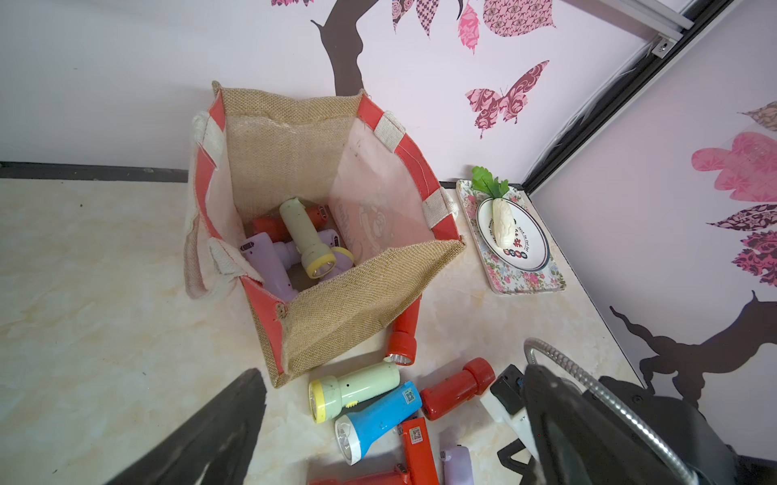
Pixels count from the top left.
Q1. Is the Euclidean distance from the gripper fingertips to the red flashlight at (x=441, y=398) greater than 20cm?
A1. Yes

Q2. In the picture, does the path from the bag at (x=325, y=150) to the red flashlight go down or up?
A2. Down

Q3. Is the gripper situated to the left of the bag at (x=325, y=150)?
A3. No

